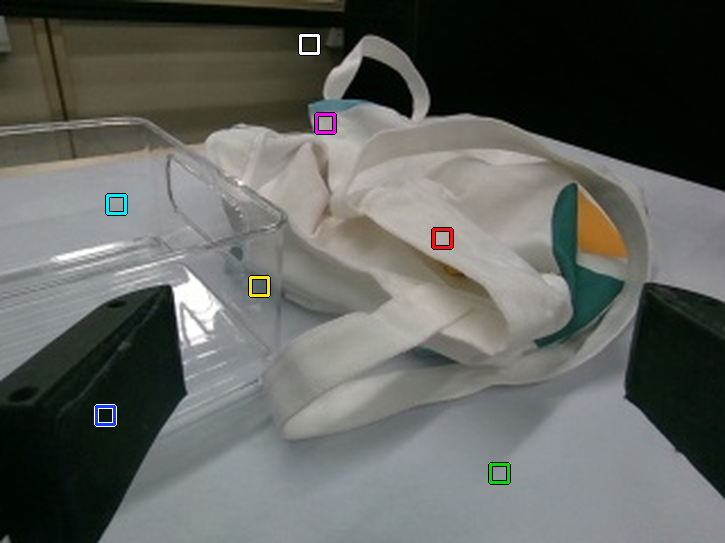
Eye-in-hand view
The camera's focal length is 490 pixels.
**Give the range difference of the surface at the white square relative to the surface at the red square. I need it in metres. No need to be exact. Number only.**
1.50

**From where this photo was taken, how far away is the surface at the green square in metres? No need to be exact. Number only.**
0.19

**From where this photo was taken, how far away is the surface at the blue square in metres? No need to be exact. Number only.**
0.07

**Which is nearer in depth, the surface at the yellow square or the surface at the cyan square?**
surface at the yellow square

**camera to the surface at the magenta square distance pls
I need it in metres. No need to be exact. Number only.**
0.32

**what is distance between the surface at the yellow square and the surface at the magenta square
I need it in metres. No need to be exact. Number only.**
0.16

